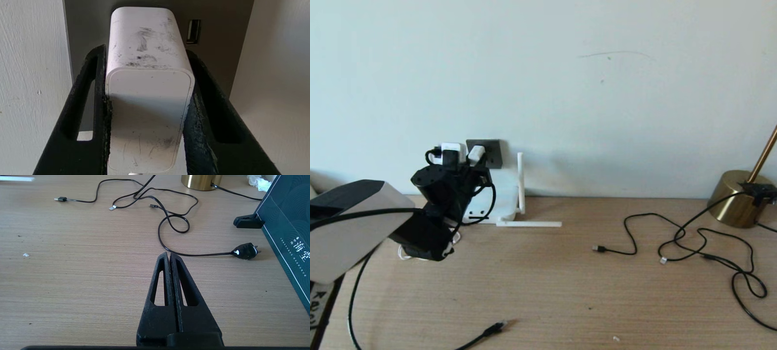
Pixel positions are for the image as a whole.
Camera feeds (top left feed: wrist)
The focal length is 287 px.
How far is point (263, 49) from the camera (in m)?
0.15
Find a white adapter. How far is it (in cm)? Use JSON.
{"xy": [149, 81], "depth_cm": 9.5}
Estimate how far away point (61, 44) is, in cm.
14.9
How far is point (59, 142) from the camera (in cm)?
7.9
